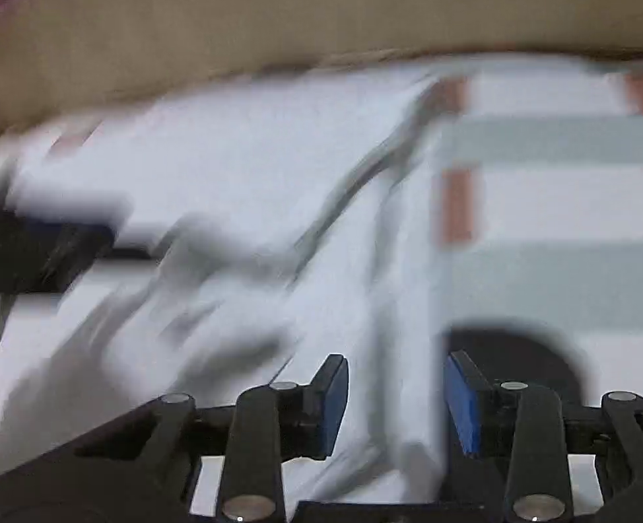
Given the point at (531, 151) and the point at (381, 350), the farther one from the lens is the point at (531, 151).
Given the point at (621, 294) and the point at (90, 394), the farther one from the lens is the point at (90, 394).
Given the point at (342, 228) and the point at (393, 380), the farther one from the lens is the point at (342, 228).
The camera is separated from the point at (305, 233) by 31.6 centimeters.
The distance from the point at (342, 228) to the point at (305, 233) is 2.4 centimeters.
